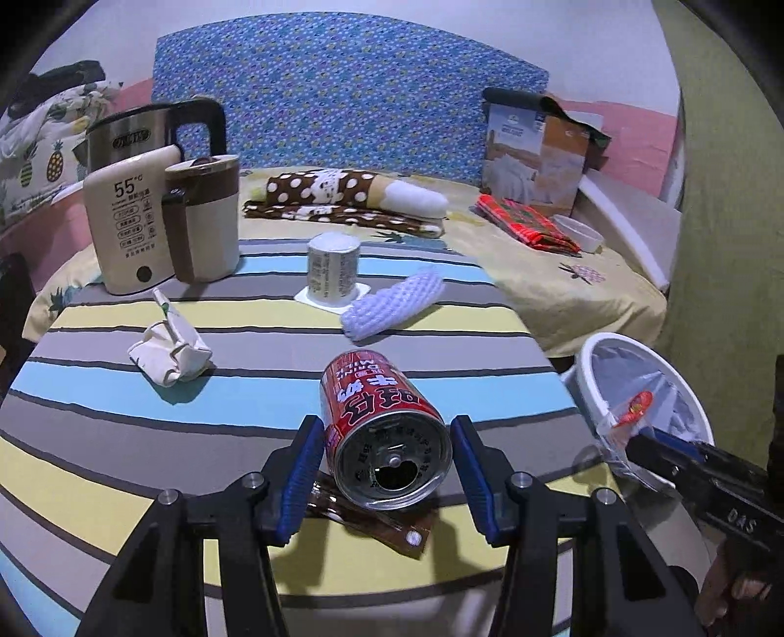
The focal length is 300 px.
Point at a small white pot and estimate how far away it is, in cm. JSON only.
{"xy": [333, 269], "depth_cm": 26.2}
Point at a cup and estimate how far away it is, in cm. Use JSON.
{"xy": [632, 416], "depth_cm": 12.9}
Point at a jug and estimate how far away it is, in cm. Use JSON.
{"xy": [214, 232], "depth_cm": 26.4}
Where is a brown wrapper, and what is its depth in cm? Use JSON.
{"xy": [386, 526], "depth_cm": 13.2}
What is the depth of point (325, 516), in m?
0.141
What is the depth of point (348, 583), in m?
0.114
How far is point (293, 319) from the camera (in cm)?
26.6
